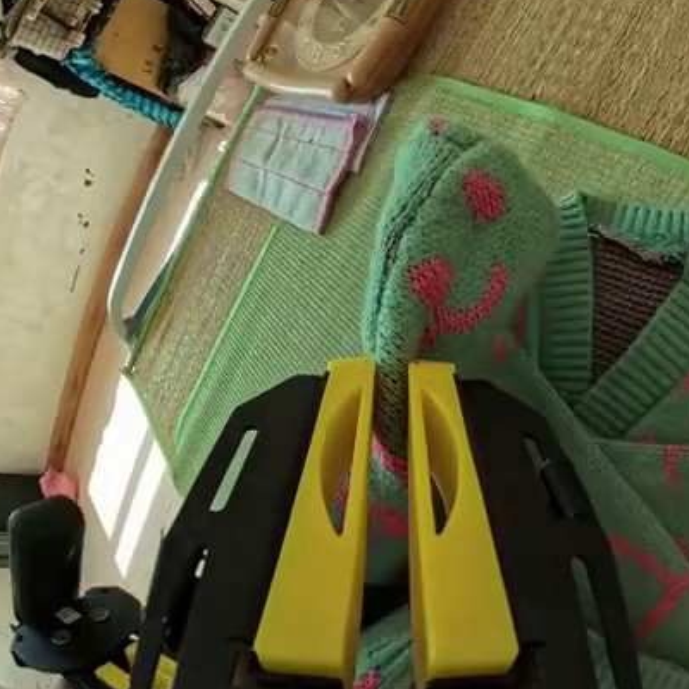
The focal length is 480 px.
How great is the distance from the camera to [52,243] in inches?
122.55

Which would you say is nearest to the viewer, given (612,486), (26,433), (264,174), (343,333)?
(612,486)

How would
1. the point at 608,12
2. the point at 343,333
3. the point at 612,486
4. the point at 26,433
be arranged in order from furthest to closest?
the point at 26,433
the point at 343,333
the point at 608,12
the point at 612,486

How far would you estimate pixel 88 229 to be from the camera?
10.553ft

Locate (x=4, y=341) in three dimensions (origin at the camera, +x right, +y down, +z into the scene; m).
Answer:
(-2.626, -0.054, 3.241)

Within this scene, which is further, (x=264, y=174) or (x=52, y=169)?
(x=52, y=169)

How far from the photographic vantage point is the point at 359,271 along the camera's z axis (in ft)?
1.97

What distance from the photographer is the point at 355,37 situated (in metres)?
0.62

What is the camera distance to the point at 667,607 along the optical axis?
25.8 centimetres

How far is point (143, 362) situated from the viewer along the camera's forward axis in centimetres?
106.3

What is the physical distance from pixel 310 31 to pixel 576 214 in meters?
0.59

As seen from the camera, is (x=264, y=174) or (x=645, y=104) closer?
(x=645, y=104)

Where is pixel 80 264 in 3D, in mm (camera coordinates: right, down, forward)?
(-1975, -609, 3319)

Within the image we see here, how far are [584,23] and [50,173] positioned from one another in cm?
339.2

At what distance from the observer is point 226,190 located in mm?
922

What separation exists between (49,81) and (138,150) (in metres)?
0.86

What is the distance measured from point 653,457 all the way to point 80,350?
13.414ft

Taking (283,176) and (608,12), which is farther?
(283,176)

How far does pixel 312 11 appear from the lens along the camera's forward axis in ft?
2.38

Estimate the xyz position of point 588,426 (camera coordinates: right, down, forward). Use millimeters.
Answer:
(188, 62, 340)

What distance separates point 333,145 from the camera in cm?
67.5

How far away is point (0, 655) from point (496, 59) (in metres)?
4.72

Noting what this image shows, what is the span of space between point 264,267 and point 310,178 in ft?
0.53
